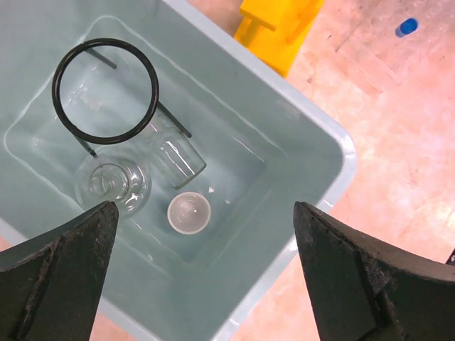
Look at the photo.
Input: right or left: the small white cup position relative to gripper in the photo?
Output: left
Input: Going by the photo, to move the small white cup to where the yellow holed rack at (277, 21) is, would you go right or left?
Output: right
Input: The small white cup won't move. To reach it, does the yellow holed rack at (277, 21) go up or down in the image?
Output: down
Input: Would a 2.6 in forward shift leave the gripper's fingertips beyond the small white cup? Return a boolean.
Output: false
